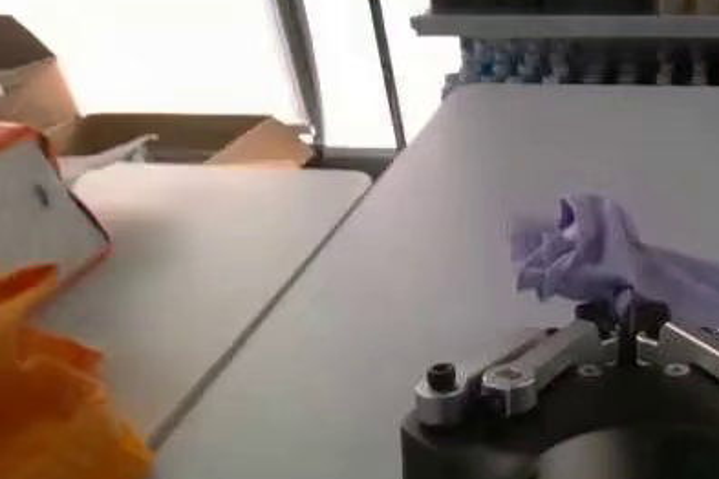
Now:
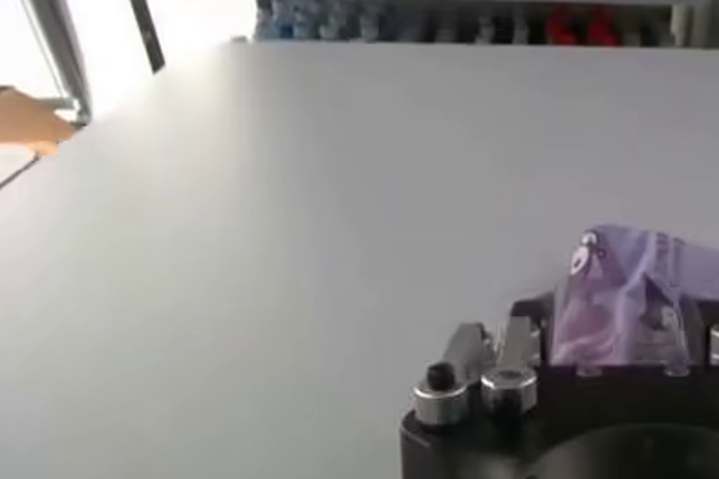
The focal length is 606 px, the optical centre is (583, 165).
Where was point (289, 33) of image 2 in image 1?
[490, 71]
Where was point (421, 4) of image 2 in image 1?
[608, 42]
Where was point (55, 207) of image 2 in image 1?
[388, 220]
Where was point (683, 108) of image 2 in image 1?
out of view
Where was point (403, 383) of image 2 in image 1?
hidden
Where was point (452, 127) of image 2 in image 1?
[680, 163]
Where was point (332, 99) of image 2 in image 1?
[572, 136]
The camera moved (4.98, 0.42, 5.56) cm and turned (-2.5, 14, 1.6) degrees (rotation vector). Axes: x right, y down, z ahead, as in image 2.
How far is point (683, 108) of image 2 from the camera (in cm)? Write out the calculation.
Same point in image 1: out of view, so can't triangulate
Depth: about 46.9 cm
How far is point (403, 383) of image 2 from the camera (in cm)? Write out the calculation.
Same point in image 1: hidden, so can't triangulate
Depth: about 24.4 cm
